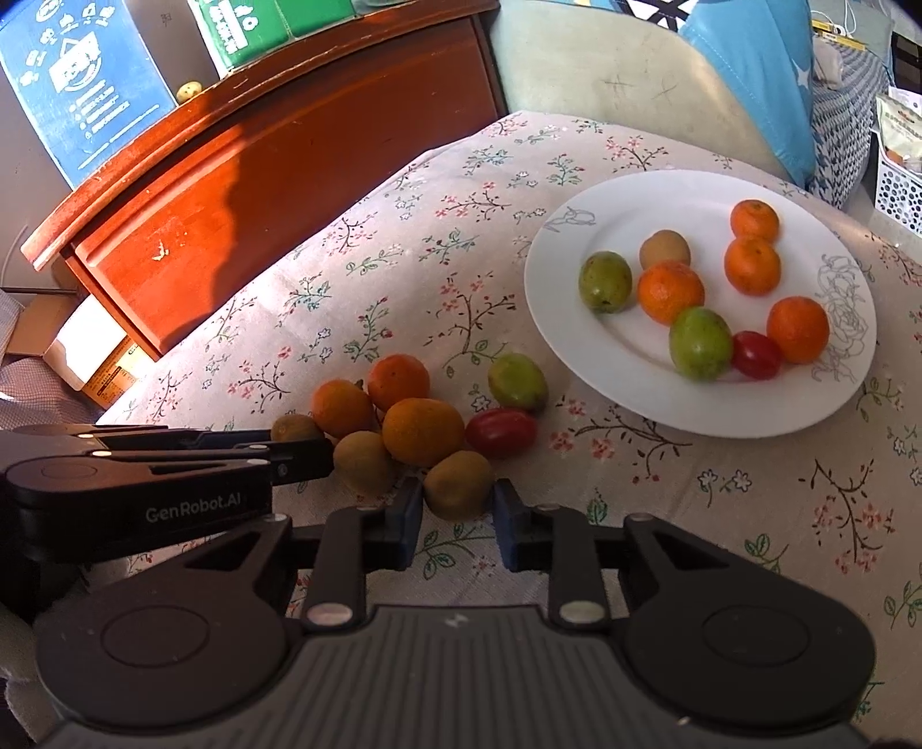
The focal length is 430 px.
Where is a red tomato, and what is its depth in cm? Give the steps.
Pixel: (497, 432)
Edge pixels: (465, 433), (536, 433)
Apparent size = 536 − 465 = 71 px
True size ≈ 2.9 cm
Depth = focal length × true size ÷ apparent size = 430 × 2.9 ÷ 71 = 17.6 cm
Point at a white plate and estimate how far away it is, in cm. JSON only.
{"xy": [619, 355], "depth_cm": 18.5}
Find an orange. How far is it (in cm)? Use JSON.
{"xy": [670, 287], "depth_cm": 17.2}
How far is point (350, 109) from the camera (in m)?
0.318
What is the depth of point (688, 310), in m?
0.162
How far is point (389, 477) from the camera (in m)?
0.181
